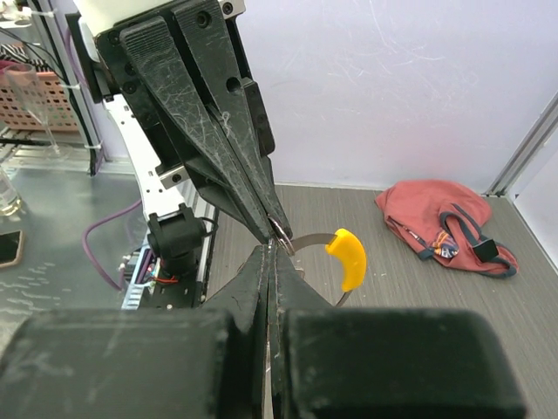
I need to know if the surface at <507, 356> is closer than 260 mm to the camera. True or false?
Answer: false
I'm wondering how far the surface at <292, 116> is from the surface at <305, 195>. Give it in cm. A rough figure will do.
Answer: about 18 cm
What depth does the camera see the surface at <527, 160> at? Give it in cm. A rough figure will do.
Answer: about 80 cm
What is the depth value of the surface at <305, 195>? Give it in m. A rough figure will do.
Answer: about 0.79 m
